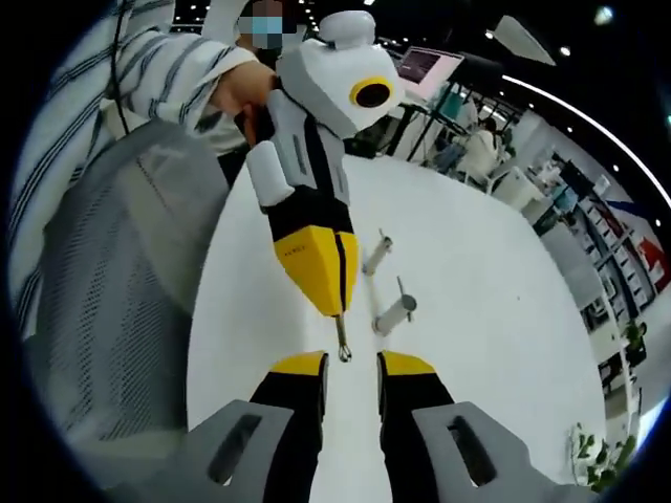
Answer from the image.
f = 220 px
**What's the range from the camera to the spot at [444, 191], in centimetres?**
Its depth is about 58.5 cm.

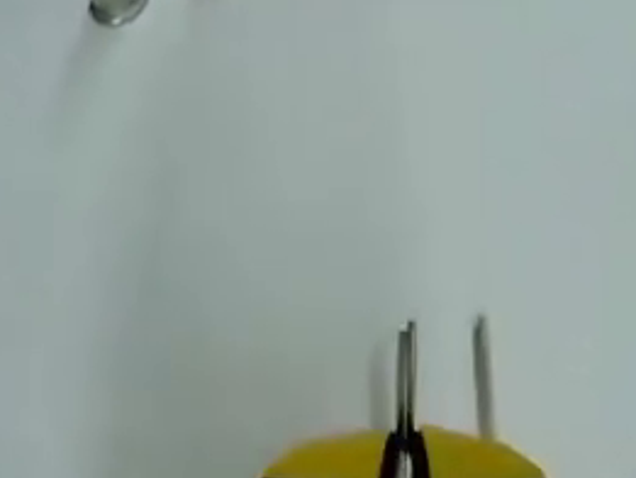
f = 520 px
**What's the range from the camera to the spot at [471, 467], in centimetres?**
Its depth is about 9.0 cm.

